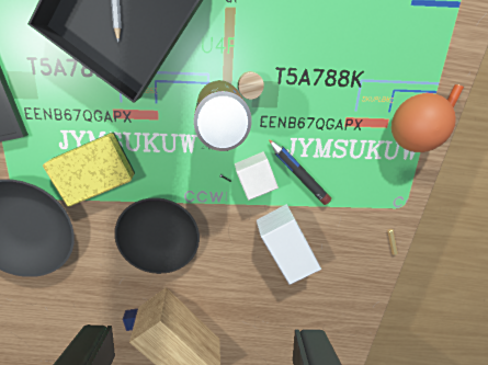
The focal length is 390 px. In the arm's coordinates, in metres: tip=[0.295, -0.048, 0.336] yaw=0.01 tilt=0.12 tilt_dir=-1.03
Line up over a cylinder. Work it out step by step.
Cylinder: pixel (250, 84)
Spot straight below the gripper: (206, 130)
Gap right in the image: about 0.051 m
Gap up in the image: about 0.053 m
Image right, in the arm's axes = (cos(yaw), sin(yaw)) = (cos(0.01), sin(0.01)) = (1.000, 0.010)
Image up, in the arm's axes = (-sin(yaw), cos(yaw)) = (-0.010, 1.000)
Move = gap right * image right + gap up * image up = 0.051 * (1.000, 0.010) + 0.053 * (-0.010, 1.000) = (0.050, 0.054) m
New position = tip + move = (0.295, -0.048) + (0.050, 0.054) = (0.345, 0.006) m
Distance to move = sqrt(0.050^2 + 0.054^2) = 0.074 m
Lined up already (within 0.02 m)? 0.074 >= 0.02, so no
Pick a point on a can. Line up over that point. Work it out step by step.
Can: pixel (222, 116)
Spot straight below the gripper: (206, 130)
Gap right in the image: about 0.015 m
Gap up in the image: about 0.037 m
Image right, in the arm's axes = (cos(yaw), sin(yaw)) = (cos(0.01), sin(0.01)) = (1.000, 0.010)
Image up, in the arm's axes = (-sin(yaw), cos(yaw)) = (-0.010, 1.000)
Move = gap right * image right + gap up * image up = 0.015 * (1.000, 0.010) + 0.037 * (-0.010, 1.000) = (0.015, 0.037) m
New position = tip + move = (0.295, -0.048) + (0.015, 0.037) = (0.310, -0.011) m
Distance to move = sqrt(0.015^2 + 0.037^2) = 0.040 m
Lined up already (within 0.02 m)? 0.040 >= 0.02, so no
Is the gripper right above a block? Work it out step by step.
Block: pixel (256, 175)
Spot straight below the gripper: (206, 130)
Gap right in the image: about 0.060 m
Gap up in the image: about -0.048 m
Image right, in the arm's axes = (cos(yaw), sin(yaw)) = (cos(0.01), sin(0.01)) = (1.000, 0.010)
Image up, in the arm's axes = (-sin(yaw), cos(yaw)) = (-0.010, 1.000)
Move = gap right * image right + gap up * image up = 0.060 * (1.000, 0.010) + (-0.048) * (-0.010, 1.000) = (0.060, -0.047) m
New position = tip + move = (0.295, -0.048) + (0.060, -0.047) = (0.355, -0.095) m
Distance to move = sqrt(0.060^2 + (-0.047)^2) = 0.076 m
Lined up (within 0.02 m)? 0.076 >= 0.02, so no
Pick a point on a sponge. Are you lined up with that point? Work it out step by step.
Sponge: pixel (90, 169)
Spot straight below the gripper: (206, 130)
Gap right in the image: about -0.140 m
Gap up in the image: about -0.040 m
Image right, in the arm's axes = (cos(yaw), sin(yaw)) = (cos(0.01), sin(0.01)) = (1.000, 0.010)
Image up, in the arm's axes = (-sin(yaw), cos(yaw)) = (-0.010, 1.000)
Move = gap right * image right + gap up * image up = -0.140 * (1.000, 0.010) + (-0.040) * (-0.010, 1.000) = (-0.140, -0.041) m
New position = tip + move = (0.295, -0.048) + (-0.140, -0.041) = (0.155, -0.089) m
Distance to move = sqrt((-0.140)^2 + (-0.041)^2) = 0.146 m
Lined up (within 0.02 m)? 0.146 >= 0.02, so no
